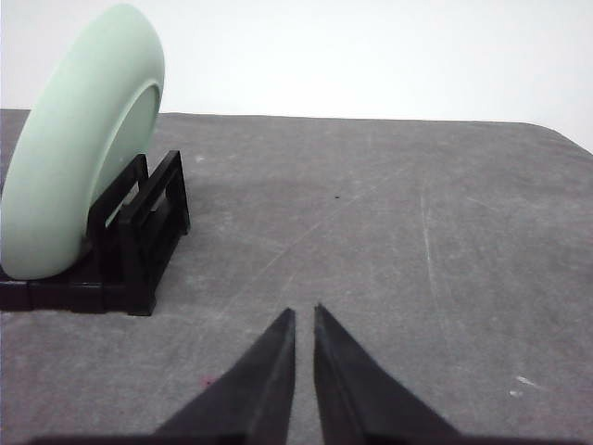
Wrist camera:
Operator: Determine the distance from the surface at <403, 280> to the green plate at <79, 143>.
Options: 1.028 metres | 0.248 metres | 0.398 metres | 0.640 metres
Robot: 0.248 metres
Operator: What is the depth separation between the surface at <463, 300> and the surface at <565, 216>, the farther of the two?
Options: 0.258 metres | 0.120 metres
Robot: 0.120 metres
Operator: Quick one: depth of the green plate at <79, 143>?
Options: 0.104 metres | 0.220 metres
Robot: 0.220 metres
Operator: Range to the surface at <69, 387>?
Options: 0.118 metres | 0.244 metres
Robot: 0.244 metres
Operator: I want to know how far the surface at <403, 280> is from the camera.
Options: 0.192 metres | 0.601 metres | 0.340 metres | 0.108 metres
Robot: 0.340 metres
Operator: Work out how far the surface at <443, 41> is from the camera's viewpoint.
Options: 1.341 metres | 2.737 metres | 0.657 metres
Robot: 0.657 metres
